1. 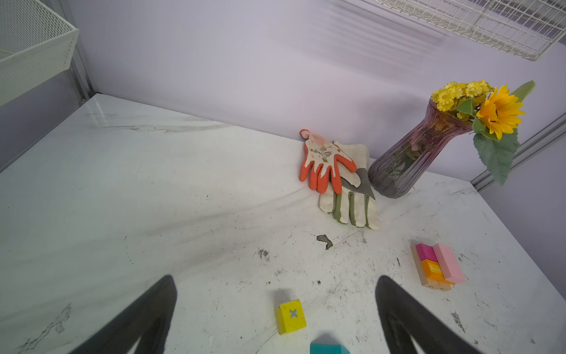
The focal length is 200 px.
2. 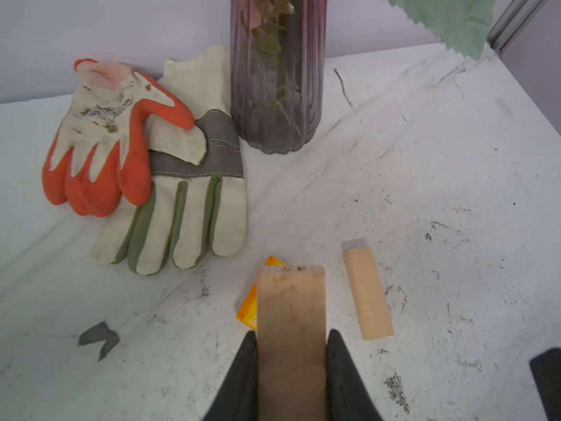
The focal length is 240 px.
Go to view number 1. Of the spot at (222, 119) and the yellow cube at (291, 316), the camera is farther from the spot at (222, 119).
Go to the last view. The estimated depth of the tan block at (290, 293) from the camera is 8.4cm.
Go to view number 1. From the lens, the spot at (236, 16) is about 39.0cm away.
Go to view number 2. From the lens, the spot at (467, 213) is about 26.8cm away.
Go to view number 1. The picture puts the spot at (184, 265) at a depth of 28.7cm.
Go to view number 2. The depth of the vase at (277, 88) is 22.2cm.
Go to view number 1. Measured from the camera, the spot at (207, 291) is 27.4cm away.
